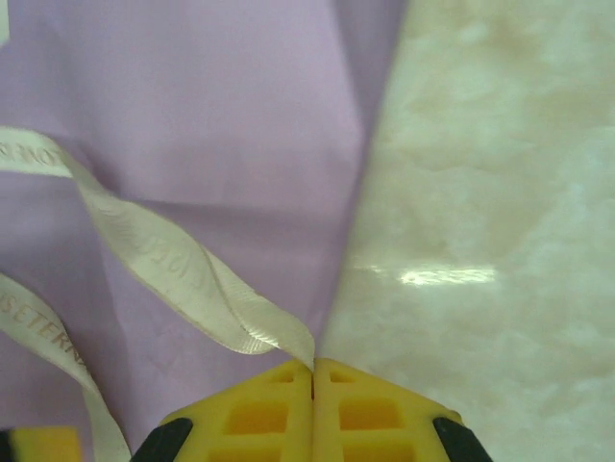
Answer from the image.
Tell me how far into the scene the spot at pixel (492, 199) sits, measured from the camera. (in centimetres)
22.4
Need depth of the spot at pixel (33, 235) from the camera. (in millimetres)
216
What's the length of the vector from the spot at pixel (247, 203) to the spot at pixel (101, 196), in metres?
0.075
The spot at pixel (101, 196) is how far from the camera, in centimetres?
19.3
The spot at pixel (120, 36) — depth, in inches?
7.8
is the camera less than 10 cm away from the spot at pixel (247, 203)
No.
